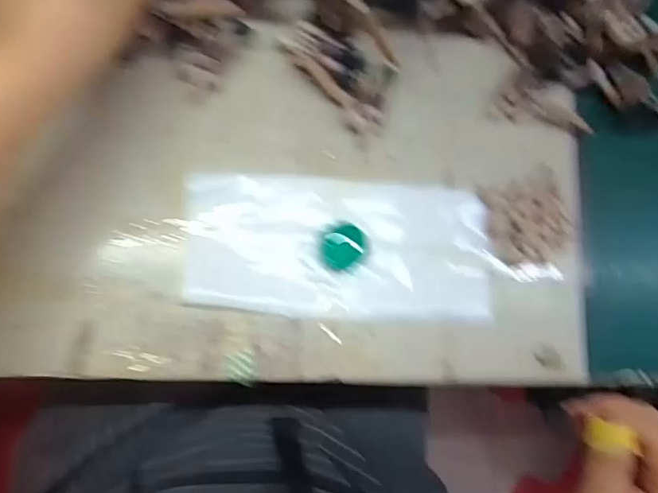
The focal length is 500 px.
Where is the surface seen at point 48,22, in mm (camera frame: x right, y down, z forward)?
(-132, -106, 237)

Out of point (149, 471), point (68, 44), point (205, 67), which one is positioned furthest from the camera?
point (149, 471)

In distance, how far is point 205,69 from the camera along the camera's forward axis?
339mm

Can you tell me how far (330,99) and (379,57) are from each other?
0.050 m

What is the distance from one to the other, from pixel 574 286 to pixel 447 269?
0.315 feet

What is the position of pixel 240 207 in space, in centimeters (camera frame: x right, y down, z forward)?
(-6.0, -2.7, 34.1)

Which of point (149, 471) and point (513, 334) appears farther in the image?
point (149, 471)

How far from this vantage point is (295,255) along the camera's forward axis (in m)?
0.342

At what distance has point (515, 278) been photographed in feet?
1.203

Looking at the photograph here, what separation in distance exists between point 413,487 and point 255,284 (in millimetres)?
291

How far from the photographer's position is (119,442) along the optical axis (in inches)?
16.61

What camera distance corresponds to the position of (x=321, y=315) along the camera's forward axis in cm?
33.8

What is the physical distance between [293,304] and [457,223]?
134 millimetres

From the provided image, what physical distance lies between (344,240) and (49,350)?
0.660ft

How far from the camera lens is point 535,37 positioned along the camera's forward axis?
0.380 meters

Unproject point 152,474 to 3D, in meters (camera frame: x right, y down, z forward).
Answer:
(-0.144, 0.185, 0.397)

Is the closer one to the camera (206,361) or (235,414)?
(206,361)

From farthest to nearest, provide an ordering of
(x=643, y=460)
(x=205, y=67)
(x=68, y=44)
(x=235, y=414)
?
(x=235, y=414), (x=205, y=67), (x=643, y=460), (x=68, y=44)

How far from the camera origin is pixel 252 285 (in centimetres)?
33.5

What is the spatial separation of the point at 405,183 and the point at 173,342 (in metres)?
0.195

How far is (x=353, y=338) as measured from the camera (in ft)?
1.117

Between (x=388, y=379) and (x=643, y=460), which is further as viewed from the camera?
(x=388, y=379)

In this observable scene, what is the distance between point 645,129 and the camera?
0.413 m
